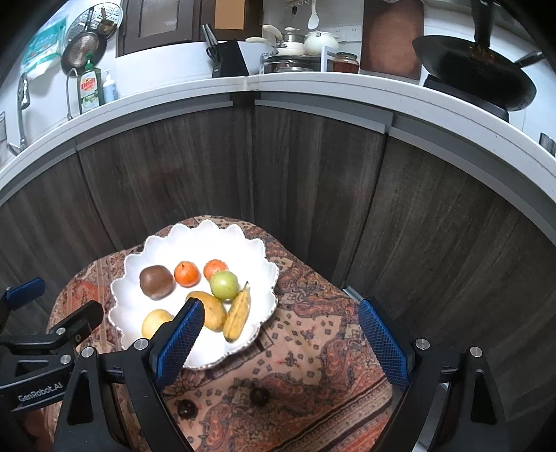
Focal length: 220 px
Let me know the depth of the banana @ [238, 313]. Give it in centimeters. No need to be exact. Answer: 30 cm
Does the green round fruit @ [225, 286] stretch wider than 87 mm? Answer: Nope
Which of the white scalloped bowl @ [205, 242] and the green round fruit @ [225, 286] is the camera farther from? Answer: The white scalloped bowl
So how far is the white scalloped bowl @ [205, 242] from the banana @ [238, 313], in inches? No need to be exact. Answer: 7 in
